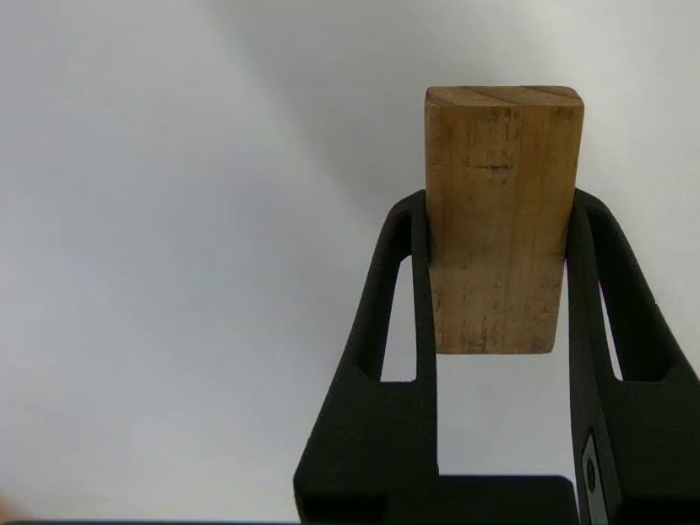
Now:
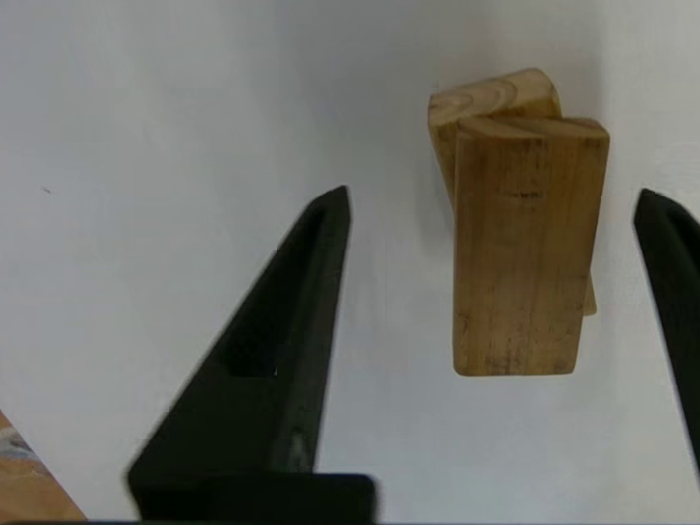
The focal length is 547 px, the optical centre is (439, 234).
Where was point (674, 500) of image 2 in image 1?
out of view
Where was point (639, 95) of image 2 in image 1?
out of view
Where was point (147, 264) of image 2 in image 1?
out of view
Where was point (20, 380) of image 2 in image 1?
out of view
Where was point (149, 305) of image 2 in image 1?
out of view
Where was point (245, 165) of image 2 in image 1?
out of view
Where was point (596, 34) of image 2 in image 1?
out of view
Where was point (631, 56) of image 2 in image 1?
out of view
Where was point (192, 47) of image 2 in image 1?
out of view
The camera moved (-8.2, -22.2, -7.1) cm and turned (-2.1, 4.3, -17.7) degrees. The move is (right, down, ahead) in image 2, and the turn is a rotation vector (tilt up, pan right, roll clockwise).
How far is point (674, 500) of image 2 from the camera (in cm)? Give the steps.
Match in image 1: out of view, so can't triangulate
Depth ≈ 26.1 cm
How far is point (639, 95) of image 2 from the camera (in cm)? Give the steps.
Match in image 1: out of view, so can't triangulate
Depth ≈ 17.3 cm
